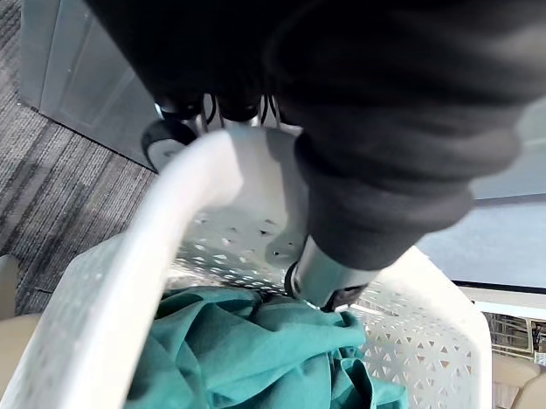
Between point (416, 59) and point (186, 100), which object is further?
point (186, 100)

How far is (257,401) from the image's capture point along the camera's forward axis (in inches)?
5.11

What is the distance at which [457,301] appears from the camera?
15.8 centimetres

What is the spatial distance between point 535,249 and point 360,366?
0.312 meters

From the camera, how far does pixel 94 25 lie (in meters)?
0.262

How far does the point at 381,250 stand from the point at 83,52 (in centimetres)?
38.3

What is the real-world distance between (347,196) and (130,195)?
596 millimetres

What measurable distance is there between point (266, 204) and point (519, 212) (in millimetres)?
424

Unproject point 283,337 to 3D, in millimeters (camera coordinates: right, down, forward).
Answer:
(5, 69, 134)

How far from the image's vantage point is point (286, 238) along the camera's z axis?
0.343 ft

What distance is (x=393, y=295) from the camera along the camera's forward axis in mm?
144

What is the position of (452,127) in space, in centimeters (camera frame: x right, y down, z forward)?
(3.3, -1.4, 4.8)

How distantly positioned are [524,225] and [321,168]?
423 mm

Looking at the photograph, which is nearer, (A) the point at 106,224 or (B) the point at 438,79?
(B) the point at 438,79

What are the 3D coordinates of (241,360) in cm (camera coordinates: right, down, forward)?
(-1.5, 7.3, 12.2)

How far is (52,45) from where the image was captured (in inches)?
12.03

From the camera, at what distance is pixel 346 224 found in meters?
0.070

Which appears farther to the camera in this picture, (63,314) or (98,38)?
(98,38)

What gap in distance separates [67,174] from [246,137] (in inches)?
22.35

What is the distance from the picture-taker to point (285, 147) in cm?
7.4

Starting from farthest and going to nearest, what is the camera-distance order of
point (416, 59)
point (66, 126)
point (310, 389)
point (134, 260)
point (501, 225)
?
point (66, 126)
point (501, 225)
point (310, 389)
point (134, 260)
point (416, 59)

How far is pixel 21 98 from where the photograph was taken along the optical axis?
458mm

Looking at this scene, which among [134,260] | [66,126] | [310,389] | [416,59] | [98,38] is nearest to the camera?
[416,59]
